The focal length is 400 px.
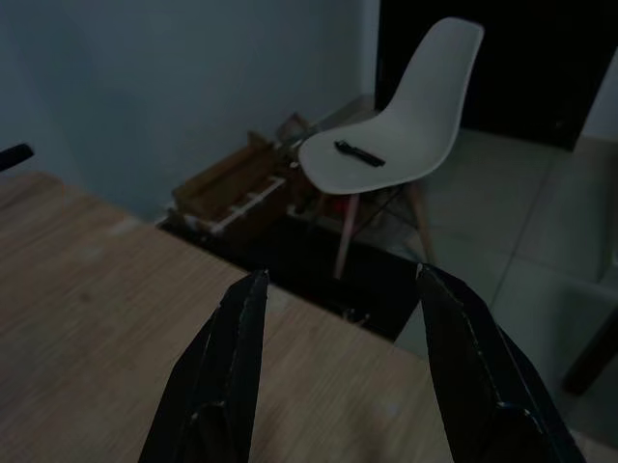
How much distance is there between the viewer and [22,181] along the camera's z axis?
1.530ft

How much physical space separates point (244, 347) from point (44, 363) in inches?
10.17

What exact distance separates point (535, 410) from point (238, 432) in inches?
2.02

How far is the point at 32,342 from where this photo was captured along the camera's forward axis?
280mm

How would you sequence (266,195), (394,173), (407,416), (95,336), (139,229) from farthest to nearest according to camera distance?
(266,195) → (394,173) → (139,229) → (95,336) → (407,416)

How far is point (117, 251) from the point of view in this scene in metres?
0.36

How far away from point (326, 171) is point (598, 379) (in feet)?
2.70

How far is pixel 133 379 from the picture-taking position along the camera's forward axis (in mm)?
251

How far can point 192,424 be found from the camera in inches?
2.44

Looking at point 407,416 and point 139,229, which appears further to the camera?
point 139,229

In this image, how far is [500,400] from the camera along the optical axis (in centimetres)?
6.4

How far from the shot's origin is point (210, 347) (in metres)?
0.08

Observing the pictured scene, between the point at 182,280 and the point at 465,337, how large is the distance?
0.28m

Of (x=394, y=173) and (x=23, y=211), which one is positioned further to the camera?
(x=394, y=173)

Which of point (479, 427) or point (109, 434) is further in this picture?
point (109, 434)

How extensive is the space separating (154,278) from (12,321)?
0.11 metres

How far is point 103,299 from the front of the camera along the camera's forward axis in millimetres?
309

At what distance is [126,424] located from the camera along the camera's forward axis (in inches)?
8.92

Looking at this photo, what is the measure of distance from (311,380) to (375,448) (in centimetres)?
5.4

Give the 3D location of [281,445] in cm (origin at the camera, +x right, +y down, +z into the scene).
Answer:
(-1.7, 11.9, 21.3)

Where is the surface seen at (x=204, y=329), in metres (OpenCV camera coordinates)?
(-0.023, 0.022, 0.083)

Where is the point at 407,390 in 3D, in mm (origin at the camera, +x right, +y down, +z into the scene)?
(57, 96, 231)

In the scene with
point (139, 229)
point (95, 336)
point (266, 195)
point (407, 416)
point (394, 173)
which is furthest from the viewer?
point (266, 195)
